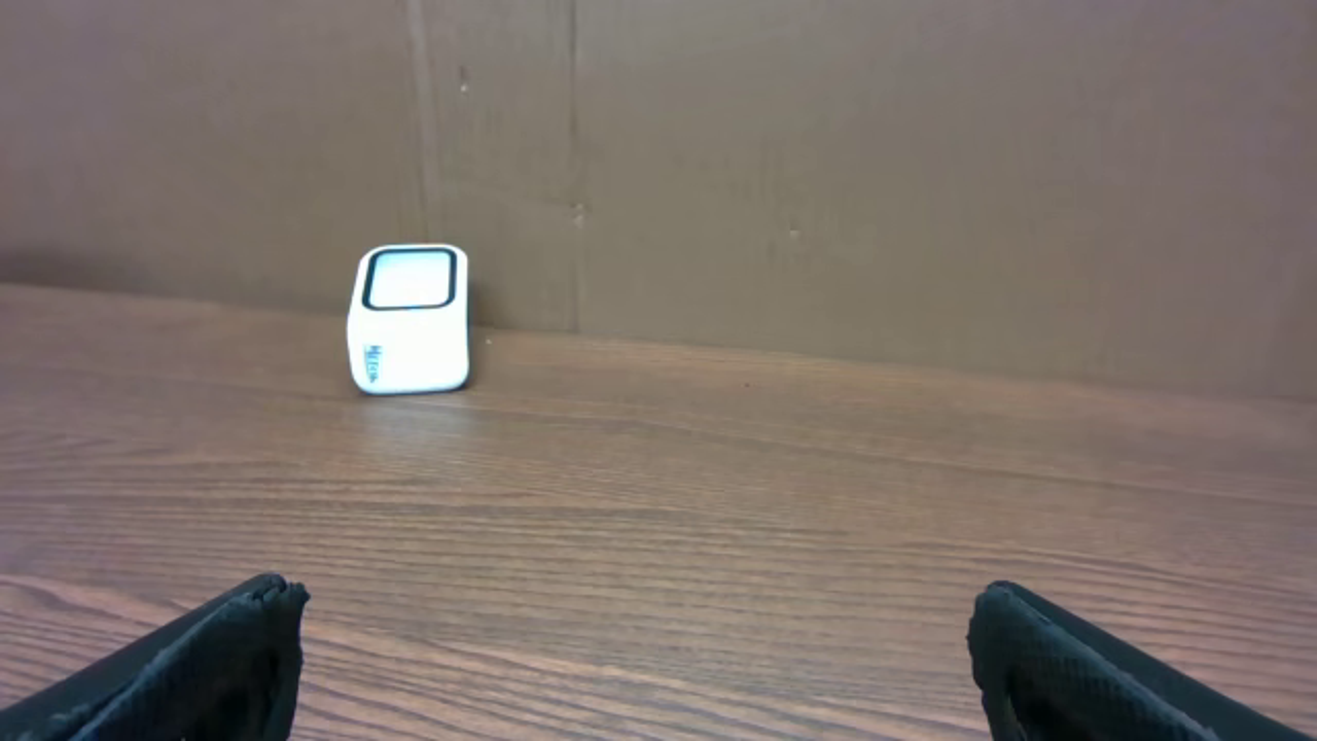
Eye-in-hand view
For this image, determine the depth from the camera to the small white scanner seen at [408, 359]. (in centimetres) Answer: approx. 51.6 centimetres
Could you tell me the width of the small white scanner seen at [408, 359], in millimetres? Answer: approx. 88 millimetres
